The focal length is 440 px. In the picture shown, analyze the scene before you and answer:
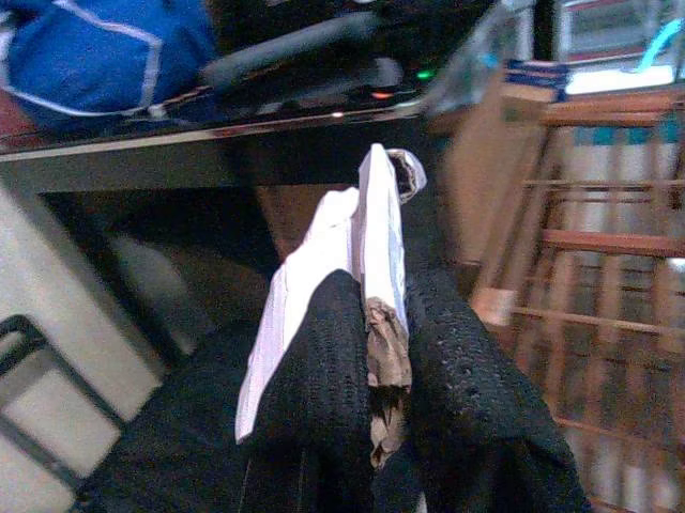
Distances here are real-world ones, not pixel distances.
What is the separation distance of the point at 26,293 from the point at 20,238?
0.330ft

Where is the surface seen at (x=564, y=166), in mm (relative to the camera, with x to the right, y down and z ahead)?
(335, -131, 672)

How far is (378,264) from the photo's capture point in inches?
3.15

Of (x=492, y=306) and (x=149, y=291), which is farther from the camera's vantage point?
(x=149, y=291)

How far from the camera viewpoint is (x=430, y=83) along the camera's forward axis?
37.8 cm

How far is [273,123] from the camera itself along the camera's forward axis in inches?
16.24

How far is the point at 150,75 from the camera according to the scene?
55.1cm

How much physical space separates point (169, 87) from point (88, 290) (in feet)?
1.70

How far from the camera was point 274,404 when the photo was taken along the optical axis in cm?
6.4

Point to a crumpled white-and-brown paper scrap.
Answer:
[364,241]

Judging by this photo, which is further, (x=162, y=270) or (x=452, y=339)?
(x=162, y=270)

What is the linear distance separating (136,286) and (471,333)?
96.2 centimetres

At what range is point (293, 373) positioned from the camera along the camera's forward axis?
2.59 inches

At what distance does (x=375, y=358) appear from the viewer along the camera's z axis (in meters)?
0.07

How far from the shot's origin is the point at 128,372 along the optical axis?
3.179 feet

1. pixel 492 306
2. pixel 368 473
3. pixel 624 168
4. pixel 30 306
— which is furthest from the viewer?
pixel 30 306

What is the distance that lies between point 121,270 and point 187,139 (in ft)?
1.67

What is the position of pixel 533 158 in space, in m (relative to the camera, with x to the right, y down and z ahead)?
(0.294, -0.147, 0.689)
